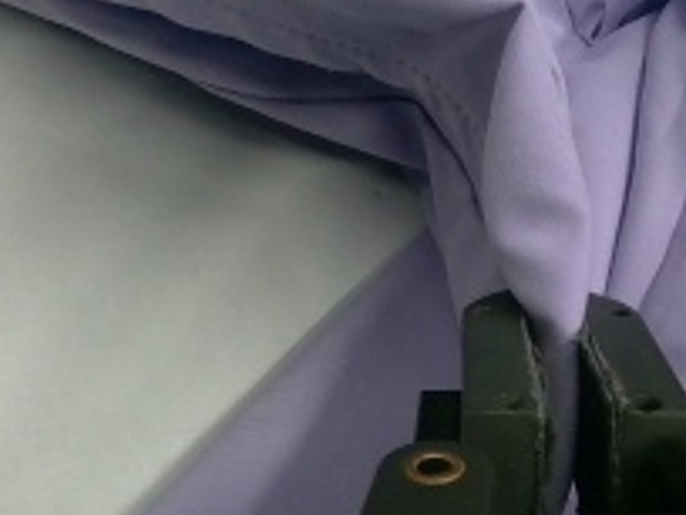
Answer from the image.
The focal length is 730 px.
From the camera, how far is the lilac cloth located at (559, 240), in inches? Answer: The lilac cloth located at (559, 240) sits about 3.8 inches away.
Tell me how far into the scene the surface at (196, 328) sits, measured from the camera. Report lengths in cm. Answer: That's 13.3 centimetres.
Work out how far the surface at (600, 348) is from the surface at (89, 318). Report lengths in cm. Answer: That's roughly 8.6 centimetres.
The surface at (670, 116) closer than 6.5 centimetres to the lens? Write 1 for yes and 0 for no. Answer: 0
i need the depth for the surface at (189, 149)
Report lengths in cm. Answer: Looks like 14.6 centimetres.
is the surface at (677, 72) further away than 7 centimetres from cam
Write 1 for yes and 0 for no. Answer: 1
